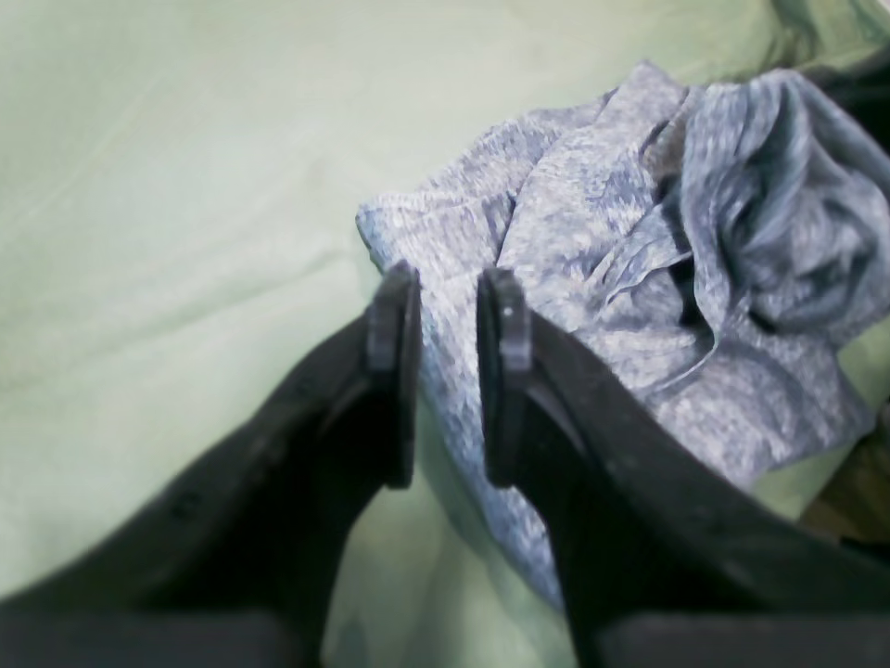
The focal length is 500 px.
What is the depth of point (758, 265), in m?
0.214
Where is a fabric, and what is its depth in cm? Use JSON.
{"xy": [755, 210], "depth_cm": 21.1}
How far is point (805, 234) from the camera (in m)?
0.210
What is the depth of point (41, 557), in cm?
15.3
